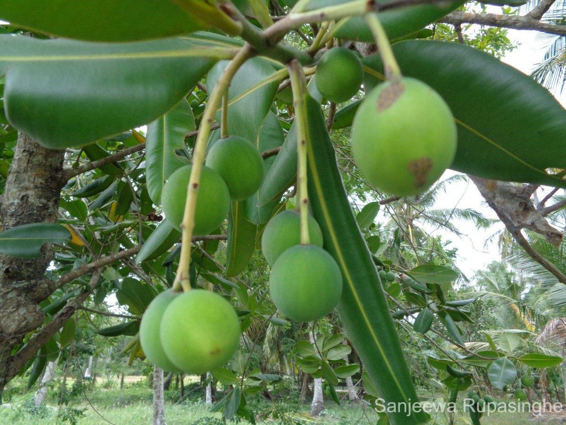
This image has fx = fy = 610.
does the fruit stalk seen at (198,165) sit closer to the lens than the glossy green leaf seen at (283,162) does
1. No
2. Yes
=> 2
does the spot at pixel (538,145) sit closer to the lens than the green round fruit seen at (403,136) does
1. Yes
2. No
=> 2
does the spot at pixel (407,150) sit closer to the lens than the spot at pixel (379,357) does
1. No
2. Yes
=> 2
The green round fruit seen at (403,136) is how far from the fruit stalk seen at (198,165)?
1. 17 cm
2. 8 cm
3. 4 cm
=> 2
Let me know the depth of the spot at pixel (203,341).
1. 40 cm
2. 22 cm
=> 2
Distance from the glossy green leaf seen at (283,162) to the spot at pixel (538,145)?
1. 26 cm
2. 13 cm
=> 2
